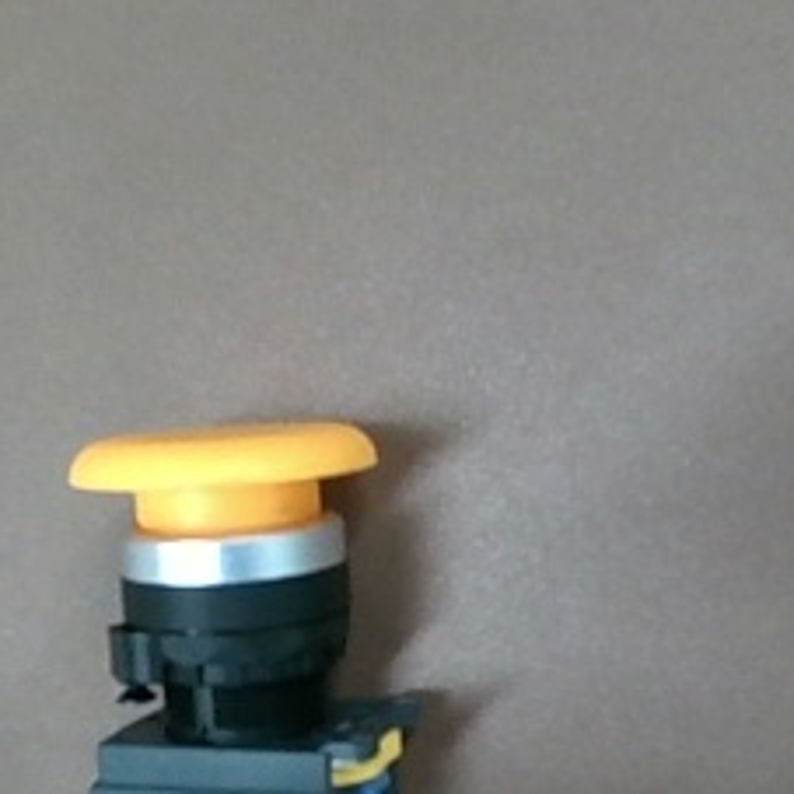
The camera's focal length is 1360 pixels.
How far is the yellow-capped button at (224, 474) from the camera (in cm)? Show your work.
True size ≈ 1.3 cm
Opposite edges: (220, 429), (230, 537)
Size in the image = √((230 − 220)² + (537 − 429)²) = 108 px
Distance from the camera = focal length × true size / size in the image = 1360 × 1.3 / 108 = 16.4 cm
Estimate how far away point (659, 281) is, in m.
0.178
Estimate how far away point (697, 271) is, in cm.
17.6
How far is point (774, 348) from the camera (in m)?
0.174
